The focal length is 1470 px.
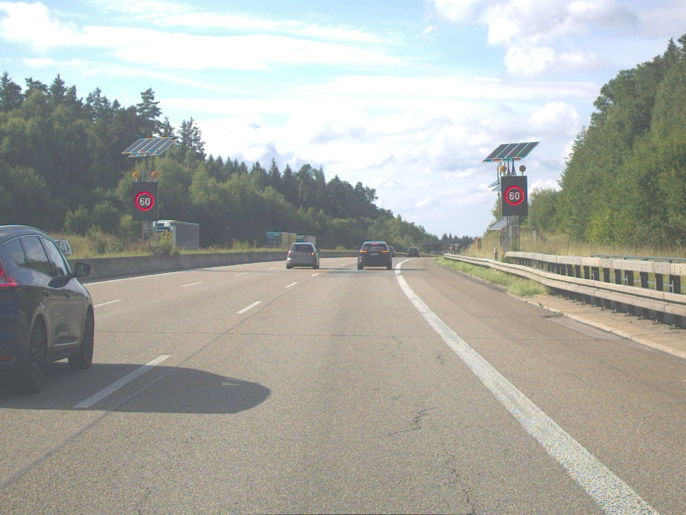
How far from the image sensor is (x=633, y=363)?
1884 cm

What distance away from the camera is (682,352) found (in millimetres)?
19923

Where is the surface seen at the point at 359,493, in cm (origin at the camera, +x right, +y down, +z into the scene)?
(10, 142, 895)

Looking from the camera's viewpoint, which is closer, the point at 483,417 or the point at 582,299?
the point at 483,417

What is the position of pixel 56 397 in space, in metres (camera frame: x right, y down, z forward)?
(-2.80, 1.36, 14.40)

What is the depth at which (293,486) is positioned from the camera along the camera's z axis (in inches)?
358

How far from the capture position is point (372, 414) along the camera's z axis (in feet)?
42.9

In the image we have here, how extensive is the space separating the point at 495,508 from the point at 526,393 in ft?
21.3

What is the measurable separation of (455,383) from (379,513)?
7.66 meters

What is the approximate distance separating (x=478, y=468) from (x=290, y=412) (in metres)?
3.46

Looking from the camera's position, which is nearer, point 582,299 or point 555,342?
point 555,342

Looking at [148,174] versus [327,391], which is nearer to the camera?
[327,391]

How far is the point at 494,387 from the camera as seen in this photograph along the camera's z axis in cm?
1558

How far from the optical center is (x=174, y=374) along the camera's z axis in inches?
656

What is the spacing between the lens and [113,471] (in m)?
9.78

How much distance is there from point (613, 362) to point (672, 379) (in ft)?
7.16

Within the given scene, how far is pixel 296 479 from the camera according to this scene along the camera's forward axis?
952cm

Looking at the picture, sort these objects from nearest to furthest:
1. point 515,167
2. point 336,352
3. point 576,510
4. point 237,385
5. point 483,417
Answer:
point 576,510, point 483,417, point 237,385, point 336,352, point 515,167

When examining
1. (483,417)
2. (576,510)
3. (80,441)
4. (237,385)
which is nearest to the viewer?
(576,510)

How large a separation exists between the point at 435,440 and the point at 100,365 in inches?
295

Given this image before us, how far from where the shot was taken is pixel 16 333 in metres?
13.2

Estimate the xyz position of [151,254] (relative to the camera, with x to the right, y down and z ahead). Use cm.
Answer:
(-932, -16, 7175)

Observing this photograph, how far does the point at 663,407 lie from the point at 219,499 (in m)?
6.29
